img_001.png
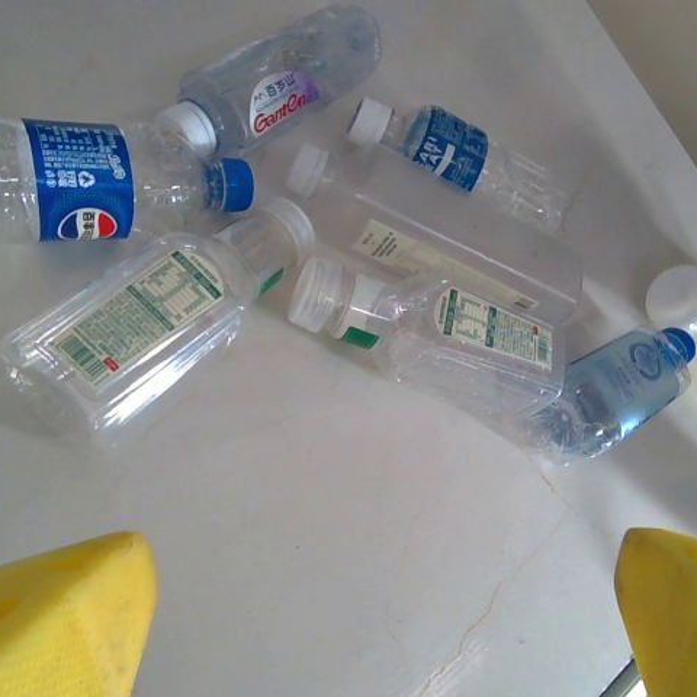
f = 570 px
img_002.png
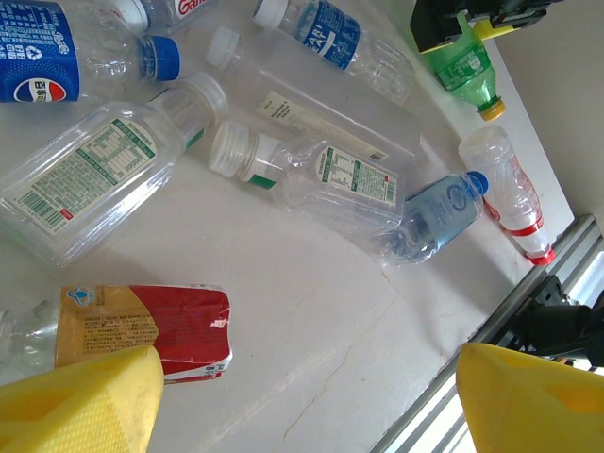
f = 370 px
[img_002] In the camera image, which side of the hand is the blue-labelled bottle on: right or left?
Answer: left
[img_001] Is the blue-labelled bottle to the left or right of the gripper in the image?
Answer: right
